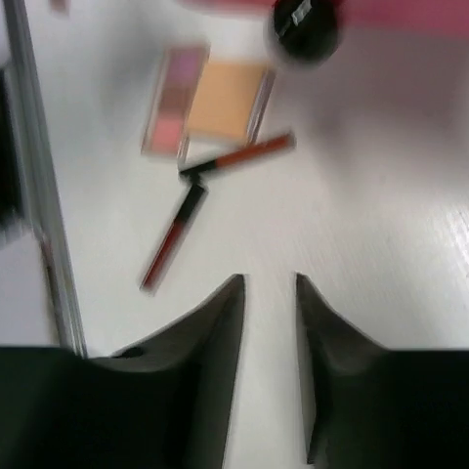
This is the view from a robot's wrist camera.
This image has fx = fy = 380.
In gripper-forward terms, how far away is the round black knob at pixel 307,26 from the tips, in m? Approx. 0.074 m.
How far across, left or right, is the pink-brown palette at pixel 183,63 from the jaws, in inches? 3.5 in left to line up with the pink-brown palette at pixel 183,63.
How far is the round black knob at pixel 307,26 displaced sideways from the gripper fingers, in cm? For the round black knob at pixel 307,26: 1.4 cm right.
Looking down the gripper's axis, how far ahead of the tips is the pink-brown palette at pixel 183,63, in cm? Looks like 26.1 cm.
